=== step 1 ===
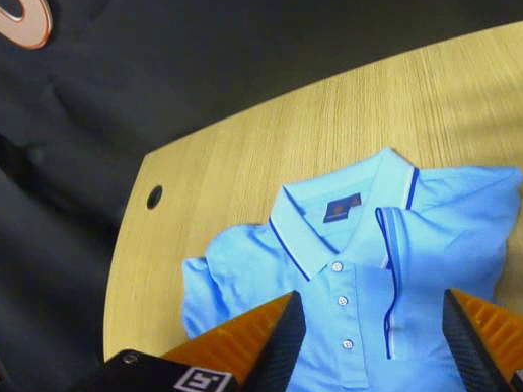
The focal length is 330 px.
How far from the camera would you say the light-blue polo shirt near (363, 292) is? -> 255 mm
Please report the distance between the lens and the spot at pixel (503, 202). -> 197 mm
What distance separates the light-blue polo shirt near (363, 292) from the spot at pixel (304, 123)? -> 255 mm
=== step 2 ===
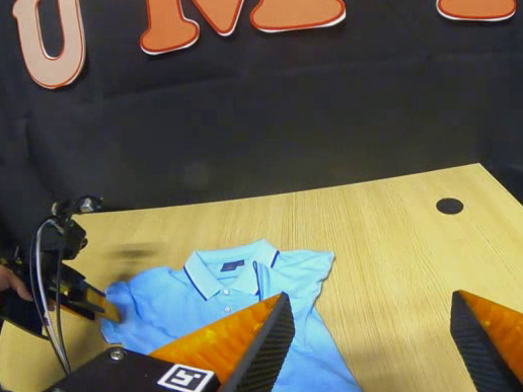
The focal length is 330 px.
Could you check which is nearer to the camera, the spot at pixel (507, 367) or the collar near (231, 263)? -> the spot at pixel (507, 367)
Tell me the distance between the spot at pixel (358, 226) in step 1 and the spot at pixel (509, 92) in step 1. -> 212 mm
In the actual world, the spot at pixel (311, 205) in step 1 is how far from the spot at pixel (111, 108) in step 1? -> 439 mm
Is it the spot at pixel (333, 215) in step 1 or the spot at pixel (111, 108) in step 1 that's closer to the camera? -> the spot at pixel (333, 215) in step 1
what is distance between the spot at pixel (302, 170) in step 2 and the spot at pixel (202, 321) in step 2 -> 384 mm
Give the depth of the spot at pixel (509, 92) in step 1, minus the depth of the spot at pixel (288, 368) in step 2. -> -117 mm
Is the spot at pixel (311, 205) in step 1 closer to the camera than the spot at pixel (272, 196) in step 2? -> yep
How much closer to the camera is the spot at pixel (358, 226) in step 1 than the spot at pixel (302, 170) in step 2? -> 376 mm
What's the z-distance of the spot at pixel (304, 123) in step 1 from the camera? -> 410 mm
